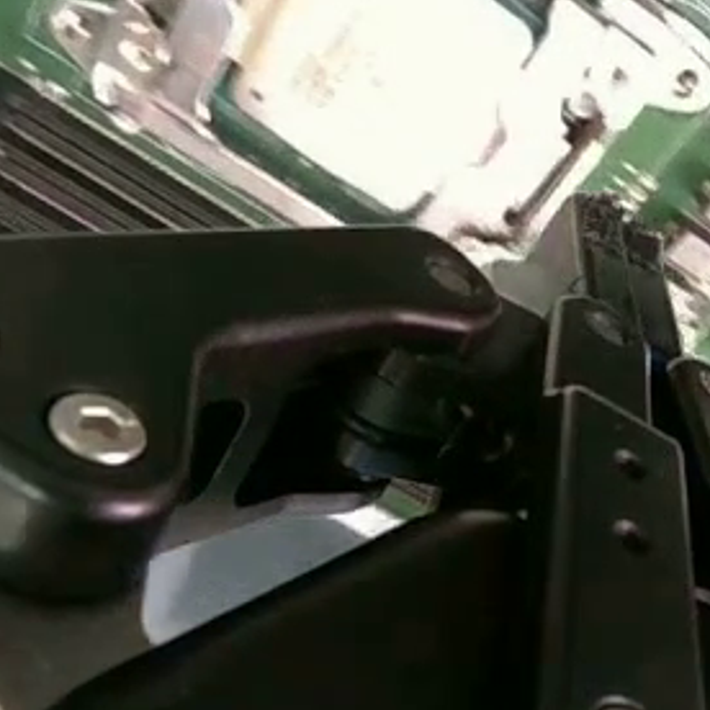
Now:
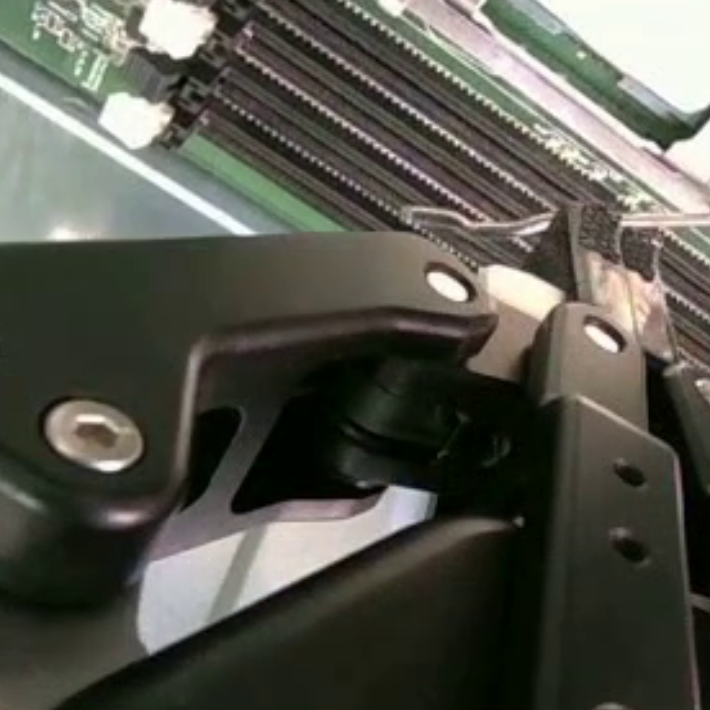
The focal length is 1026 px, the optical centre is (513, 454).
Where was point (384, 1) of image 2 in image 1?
[122, 121]
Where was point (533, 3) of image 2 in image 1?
[251, 120]
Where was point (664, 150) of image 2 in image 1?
hidden
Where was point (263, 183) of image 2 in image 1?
hidden
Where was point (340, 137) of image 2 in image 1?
hidden
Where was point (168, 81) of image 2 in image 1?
out of view
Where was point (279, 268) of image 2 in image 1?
on the gripper
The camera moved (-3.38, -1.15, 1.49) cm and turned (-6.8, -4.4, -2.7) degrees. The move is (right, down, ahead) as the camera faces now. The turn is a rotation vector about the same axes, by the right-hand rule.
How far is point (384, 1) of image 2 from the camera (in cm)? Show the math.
In image 1: (122, 121)
Lens distortion: small
With the camera's turn undone = (122, 121) rotated by (6.8, 4.4, 2.7) degrees = (213, -26)
Disparity in x = 213 - 384 = -171 px
Pixels from centre = 213 - 513 = -300 px
Depth = (focal length * move right - pixels from centre * move ahead) / disparity = (1026 * (-3.38) - (-300) * 1.49) / (-171) = (-3467.88 - (-447)) / (-171) = -3020.88 / (-171) = 17.7 cm
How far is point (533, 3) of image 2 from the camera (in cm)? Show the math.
In image 1: (251, 120)
Lens distortion: small
With the camera's turn undone = (251, 120) rotated by (6.8, 4.4, 2.7) degrees = (342, -25)
Disparity in x = 342 - 533 = -191 px
Pixels from centre = 342 - 513 = -171 px
Depth = (focal length * move right - pixels from centre * move ahead) / disparity = (1026 * (-3.38) - (-171) * 1.49) / (-191) = (-3467.88 - (-254.79)) / (-191) = -3213.09 / (-191) = 16.8 cm
